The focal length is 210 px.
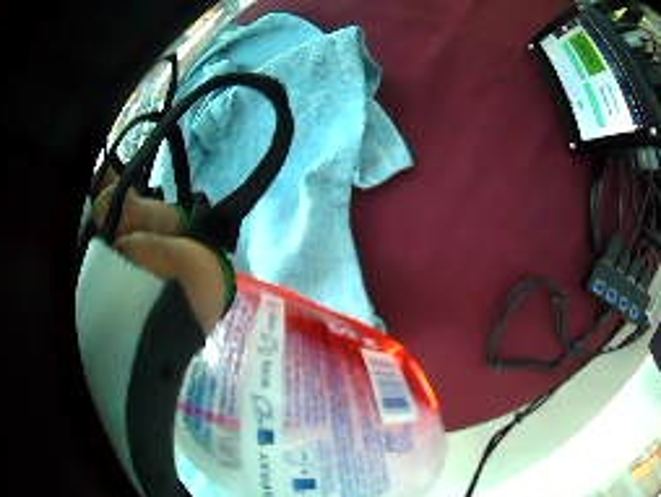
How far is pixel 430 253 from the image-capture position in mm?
164

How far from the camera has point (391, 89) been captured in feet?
0.499

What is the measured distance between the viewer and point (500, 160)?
0.424ft

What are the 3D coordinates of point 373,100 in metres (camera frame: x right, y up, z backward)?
(0.023, 0.124, -0.151)

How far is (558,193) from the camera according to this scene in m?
0.110

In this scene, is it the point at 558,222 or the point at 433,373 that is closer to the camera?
the point at 558,222

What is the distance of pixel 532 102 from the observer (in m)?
0.104

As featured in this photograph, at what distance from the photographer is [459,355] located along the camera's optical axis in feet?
0.559

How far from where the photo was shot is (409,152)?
15.6cm

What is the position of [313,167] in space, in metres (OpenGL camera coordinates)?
(-0.017, 0.062, -0.164)

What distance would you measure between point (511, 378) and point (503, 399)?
44 millimetres

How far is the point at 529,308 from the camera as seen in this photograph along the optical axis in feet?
0.449

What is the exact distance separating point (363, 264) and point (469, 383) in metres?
0.188

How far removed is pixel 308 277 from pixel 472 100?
0.208m

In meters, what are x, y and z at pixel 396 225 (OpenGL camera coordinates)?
(0.054, 0.020, -0.170)

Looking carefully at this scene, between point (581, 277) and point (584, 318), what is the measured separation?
0.212 ft

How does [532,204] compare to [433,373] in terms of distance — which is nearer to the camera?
[532,204]

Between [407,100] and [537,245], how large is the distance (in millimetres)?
178

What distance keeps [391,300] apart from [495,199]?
5.12 inches

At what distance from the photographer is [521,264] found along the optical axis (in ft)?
0.442
